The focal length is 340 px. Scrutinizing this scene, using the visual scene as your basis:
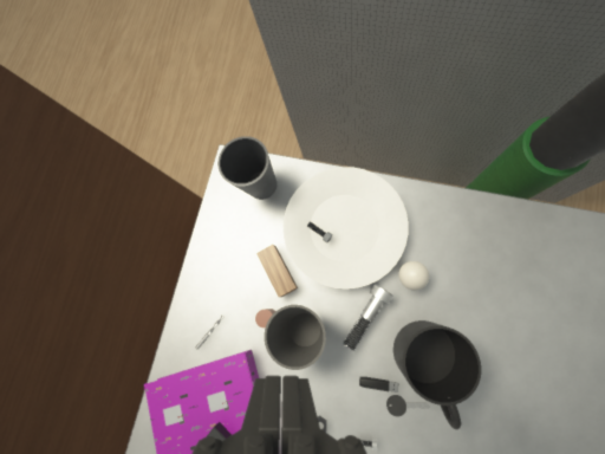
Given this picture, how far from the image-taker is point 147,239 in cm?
91.5

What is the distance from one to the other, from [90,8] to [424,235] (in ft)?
6.112

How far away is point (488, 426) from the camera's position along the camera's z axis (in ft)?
1.416

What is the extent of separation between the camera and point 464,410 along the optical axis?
1.439 ft

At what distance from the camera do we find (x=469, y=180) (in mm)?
1083

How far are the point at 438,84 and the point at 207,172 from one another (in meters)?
0.894

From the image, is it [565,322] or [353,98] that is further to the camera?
[353,98]

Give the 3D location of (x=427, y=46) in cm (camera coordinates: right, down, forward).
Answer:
(21.7, -31.4, 58.9)

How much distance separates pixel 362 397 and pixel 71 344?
25.49 inches

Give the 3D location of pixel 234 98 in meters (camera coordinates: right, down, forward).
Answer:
(-0.271, -0.511, 1.345)

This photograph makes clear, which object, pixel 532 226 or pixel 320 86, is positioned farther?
pixel 320 86

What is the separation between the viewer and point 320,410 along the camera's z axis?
46.3 centimetres

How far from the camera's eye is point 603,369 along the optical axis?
426 mm

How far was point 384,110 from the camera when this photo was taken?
0.814 meters

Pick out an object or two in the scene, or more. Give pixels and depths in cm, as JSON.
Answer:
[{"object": "USB stick", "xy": [378, 384], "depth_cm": 45.1}, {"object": "cup", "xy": [294, 337], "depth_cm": 48.4}, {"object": "mug", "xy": [438, 365], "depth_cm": 45.0}, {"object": "ball", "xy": [414, 276], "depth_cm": 44.4}, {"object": "cylinder", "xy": [264, 317], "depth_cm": 46.5}, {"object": "block", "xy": [277, 271], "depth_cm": 48.8}]

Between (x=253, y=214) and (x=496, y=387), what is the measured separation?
0.413 metres

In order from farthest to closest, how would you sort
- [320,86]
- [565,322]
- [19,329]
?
1. [320,86]
2. [19,329]
3. [565,322]

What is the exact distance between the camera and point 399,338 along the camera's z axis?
17.10 inches
